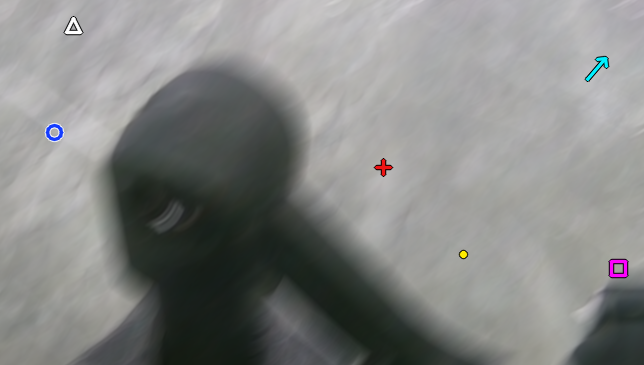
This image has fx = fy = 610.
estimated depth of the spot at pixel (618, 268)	29 centimetres
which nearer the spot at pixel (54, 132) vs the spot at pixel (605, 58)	the spot at pixel (54, 132)
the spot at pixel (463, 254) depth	27 centimetres
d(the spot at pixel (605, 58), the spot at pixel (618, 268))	18 centimetres
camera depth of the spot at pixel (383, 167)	29 centimetres
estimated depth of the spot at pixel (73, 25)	30 centimetres
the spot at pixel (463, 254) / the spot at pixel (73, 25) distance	22 centimetres
